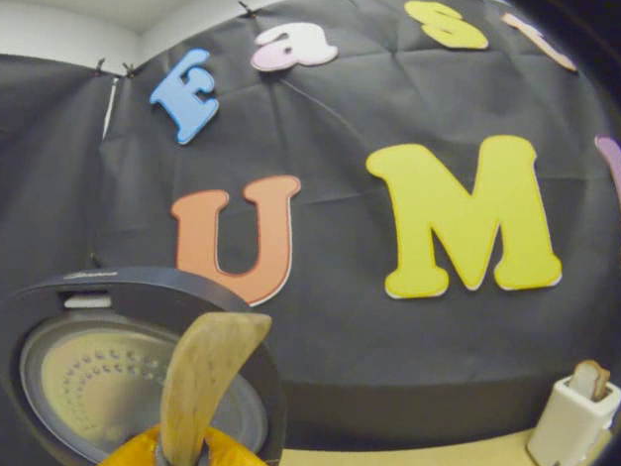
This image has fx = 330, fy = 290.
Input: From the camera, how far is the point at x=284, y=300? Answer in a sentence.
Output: Judging by eye, the point at x=284, y=300 is 64.8 cm from the camera.
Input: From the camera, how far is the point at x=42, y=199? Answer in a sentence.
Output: Judging by eye, the point at x=42, y=199 is 76.1 cm from the camera.
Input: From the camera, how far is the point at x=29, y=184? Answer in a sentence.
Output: Judging by eye, the point at x=29, y=184 is 73.7 cm from the camera.
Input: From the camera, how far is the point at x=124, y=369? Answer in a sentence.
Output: Judging by eye, the point at x=124, y=369 is 13.4 cm from the camera.
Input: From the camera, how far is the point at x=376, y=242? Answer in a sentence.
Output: Judging by eye, the point at x=376, y=242 is 62.6 cm from the camera.
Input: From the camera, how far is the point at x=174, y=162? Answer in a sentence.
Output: Judging by eye, the point at x=174, y=162 is 85.1 cm from the camera.
